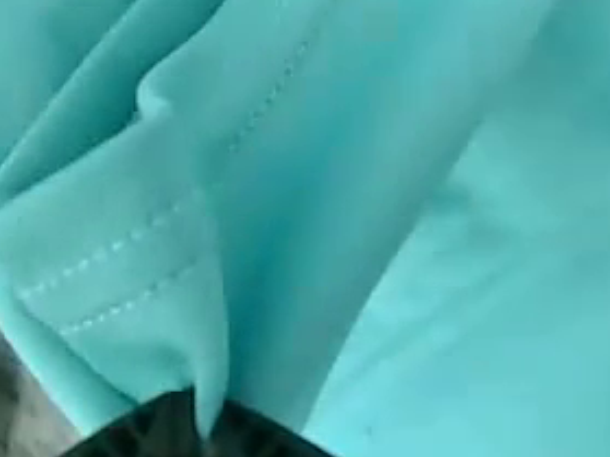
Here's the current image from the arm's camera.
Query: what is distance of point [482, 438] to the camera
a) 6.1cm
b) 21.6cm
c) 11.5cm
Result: b
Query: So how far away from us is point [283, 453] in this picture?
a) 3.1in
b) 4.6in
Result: b
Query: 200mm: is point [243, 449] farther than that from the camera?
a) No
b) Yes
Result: a
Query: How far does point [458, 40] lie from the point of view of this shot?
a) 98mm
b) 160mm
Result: b
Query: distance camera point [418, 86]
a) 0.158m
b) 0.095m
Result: a
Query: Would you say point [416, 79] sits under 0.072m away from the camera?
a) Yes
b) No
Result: b
